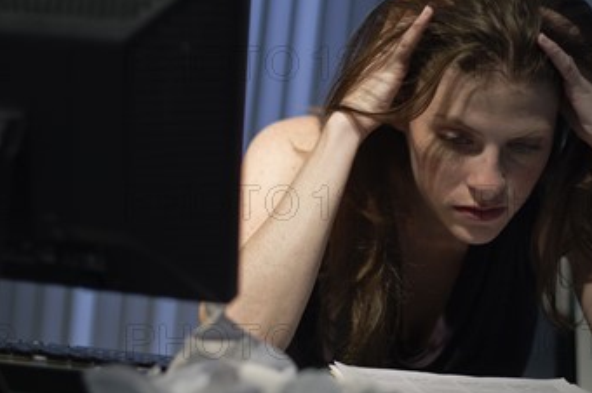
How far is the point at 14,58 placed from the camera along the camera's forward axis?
105cm

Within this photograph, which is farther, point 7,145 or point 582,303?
point 582,303

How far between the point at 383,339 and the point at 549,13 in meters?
0.48

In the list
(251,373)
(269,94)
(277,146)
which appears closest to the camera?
(251,373)

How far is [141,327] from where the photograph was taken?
341 centimetres

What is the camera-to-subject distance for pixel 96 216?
1.07 metres

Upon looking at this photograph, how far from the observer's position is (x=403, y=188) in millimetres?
1839

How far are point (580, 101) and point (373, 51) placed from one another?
0.90ft

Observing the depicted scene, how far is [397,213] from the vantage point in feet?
6.09

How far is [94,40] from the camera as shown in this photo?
103 cm

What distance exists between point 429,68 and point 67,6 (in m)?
0.67

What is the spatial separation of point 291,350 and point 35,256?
664 millimetres

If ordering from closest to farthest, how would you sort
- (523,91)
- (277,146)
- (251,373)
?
1. (251,373)
2. (523,91)
3. (277,146)

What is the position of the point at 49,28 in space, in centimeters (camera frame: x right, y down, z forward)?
(-20, -13, 103)

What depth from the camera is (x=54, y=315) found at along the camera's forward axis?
3.41m

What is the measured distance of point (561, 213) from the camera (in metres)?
1.81

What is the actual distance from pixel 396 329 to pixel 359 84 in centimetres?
35

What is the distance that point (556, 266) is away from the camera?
6.06 feet

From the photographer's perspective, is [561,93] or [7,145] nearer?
[7,145]

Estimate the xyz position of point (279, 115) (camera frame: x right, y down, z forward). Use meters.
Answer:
(-0.04, -0.21, 3.40)

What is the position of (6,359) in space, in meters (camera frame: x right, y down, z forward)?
(-0.28, 0.16, 1.25)

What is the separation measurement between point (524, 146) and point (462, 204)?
0.11 metres

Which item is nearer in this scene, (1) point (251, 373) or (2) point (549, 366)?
(1) point (251, 373)
